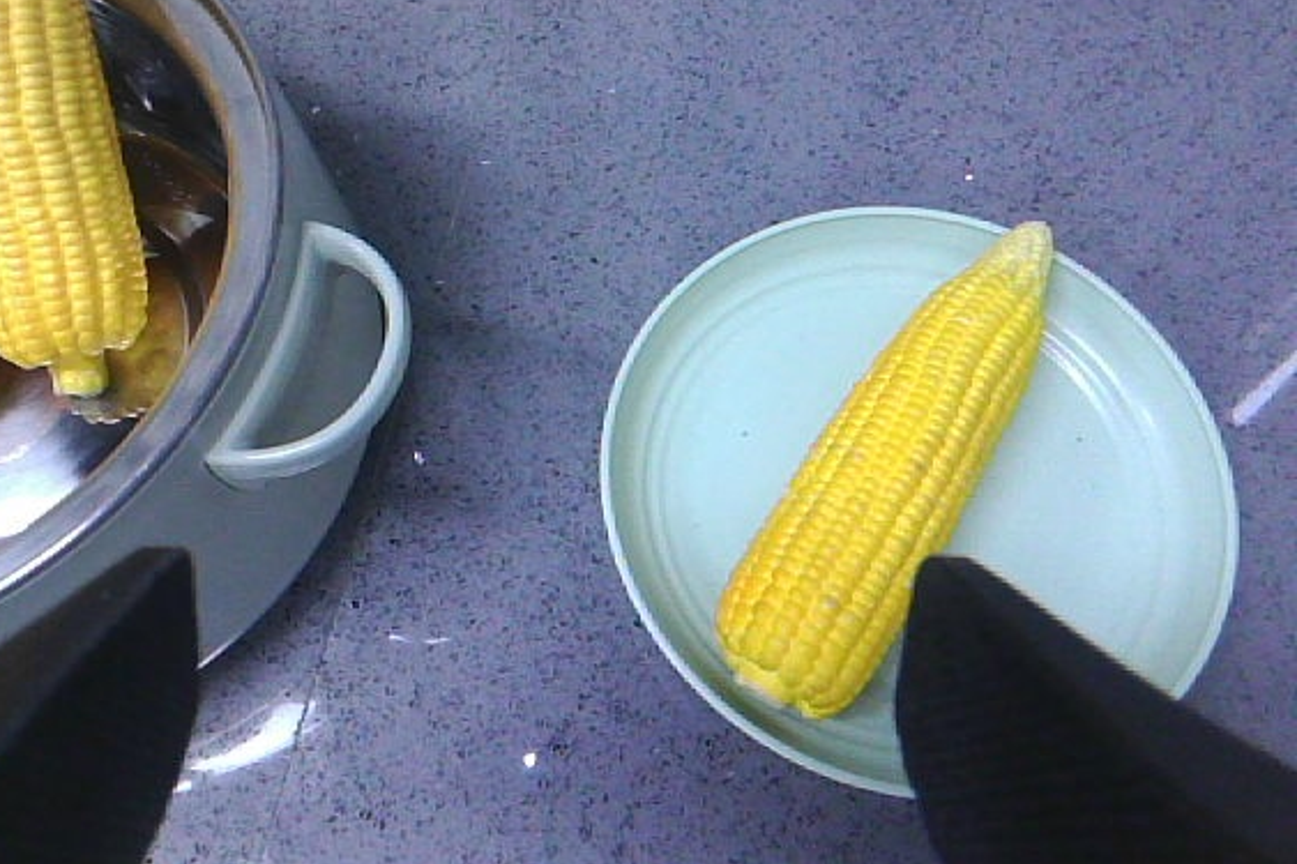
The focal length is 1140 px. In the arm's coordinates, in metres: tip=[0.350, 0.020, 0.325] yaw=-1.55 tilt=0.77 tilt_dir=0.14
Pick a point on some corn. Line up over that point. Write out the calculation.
Corn: pixel (814, 607)
Going straight down, the gripper lands at: (633, 771)
Offset right in the picture ≈ 0.054 m
Offset up in the picture ≈ 0.043 m
Picture right, in the arm's axes = (cos(yaw), sin(yaw)) = (cos(-1.55), sin(-1.55)) = (0.021, -1.000)
Picture up, in the arm's axes = (-sin(yaw), cos(yaw)) = (1.000, 0.021)
Move = offset right * picture right + offset up * picture up = 0.054 * (0.021, -1.000) + 0.043 * (1.000, 0.021) = (0.044, -0.053) m
New position = tip + move = (0.350, 0.020) + (0.044, -0.053) = (0.394, -0.033) m
Distance to move = sqrt(0.044^2 + (-0.053)^2) = 0.069 m
Lined up to begin with (within 0.02 m)? 0.069 >= 0.02, so no
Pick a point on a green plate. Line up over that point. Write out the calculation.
Green plate: pixel (1104, 503)
Going straight down, the gripper lands at: (633, 771)
Offset right in the picture ≈ 0.156 m
Offset up in the picture ≈ 0.086 m
Picture right, in the arm's axes = (cos(yaw), sin(yaw)) = (cos(-1.55), sin(-1.55)) = (0.021, -1.000)
Picture up, in the arm's axes = (-sin(yaw), cos(yaw)) = (1.000, 0.021)
Move = offset right * picture right + offset up * picture up = 0.156 * (0.021, -1.000) + 0.086 * (1.000, 0.021) = (0.089, -0.154) m
New position = tip + move = (0.350, 0.020) + (0.089, -0.154) = (0.439, -0.134) m
Distance to move = sqrt(0.089^2 + (-0.154)^2) = 0.178 m
Lined up to begin with (within 0.02 m)? 0.178 >= 0.02, so no
